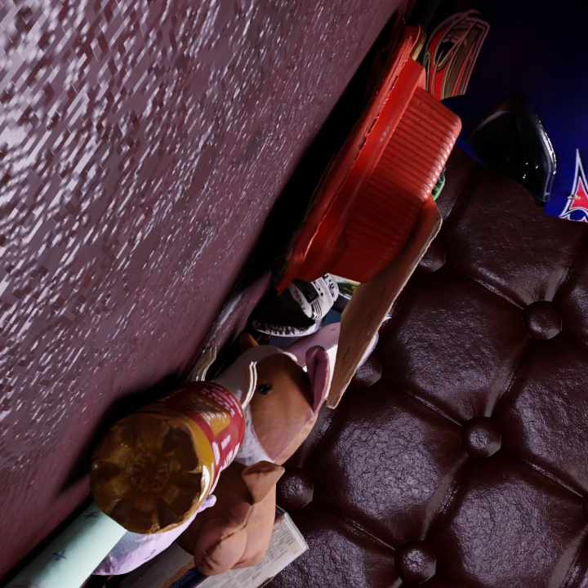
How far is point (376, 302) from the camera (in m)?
0.572
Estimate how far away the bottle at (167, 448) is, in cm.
42.9
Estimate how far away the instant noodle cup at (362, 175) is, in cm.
55.6
